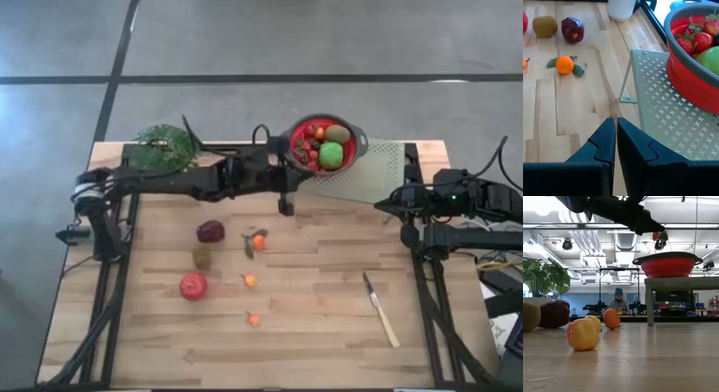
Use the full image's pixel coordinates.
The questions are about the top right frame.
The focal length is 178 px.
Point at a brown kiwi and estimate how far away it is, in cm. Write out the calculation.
Pixel: (545, 26)
Endpoints: (532, 26), (557, 26)
Size in pixels = 557 - 532 = 25 px
Physical size ≈ 6.8 cm
Distance = focal length · physical size / size in pixels = 178 · 6.8 / 25 = 48.4 cm
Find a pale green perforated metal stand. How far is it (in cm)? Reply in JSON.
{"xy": [668, 120], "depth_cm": 23.5}
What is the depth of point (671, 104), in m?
0.252
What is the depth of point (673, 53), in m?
0.217
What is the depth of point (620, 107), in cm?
40.5
